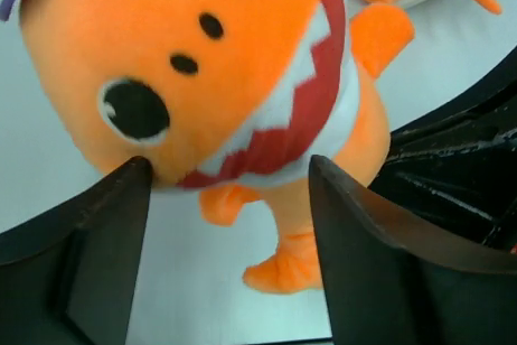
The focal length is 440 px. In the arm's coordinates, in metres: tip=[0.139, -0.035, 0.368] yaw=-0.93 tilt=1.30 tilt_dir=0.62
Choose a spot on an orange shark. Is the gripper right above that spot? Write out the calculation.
Orange shark: at (193, 46)
Spot straight below the gripper: (227, 167)
Gap right in the picture ≈ -0.013 m
Gap up in the picture ≈ 0.023 m
Picture right, in the arm's axes = (cos(yaw), sin(yaw)) = (cos(-0.93), sin(-0.93)) = (0.598, -0.802)
Picture up, in the arm's axes = (-sin(yaw), cos(yaw)) = (0.802, 0.598)
Move = gap right × picture right + gap up × picture up = -0.013 × (0.598, -0.802) + 0.023 × (0.802, 0.598) = (0.011, 0.024) m
Goal = tip + move = (0.139, -0.035) + (0.011, 0.024) = (0.150, -0.011) m
Length of the move = √(0.011² + 0.024²) = 0.026 m
Lined up (within 0.02 m)? 0.026 ≥ 0.02, so no
